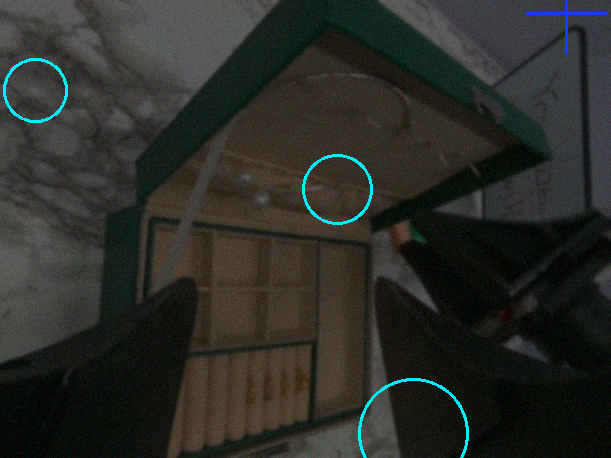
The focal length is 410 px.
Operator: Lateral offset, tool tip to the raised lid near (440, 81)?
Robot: Right 2.7 inches
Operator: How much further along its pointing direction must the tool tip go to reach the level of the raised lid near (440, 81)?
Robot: 3.6 inches
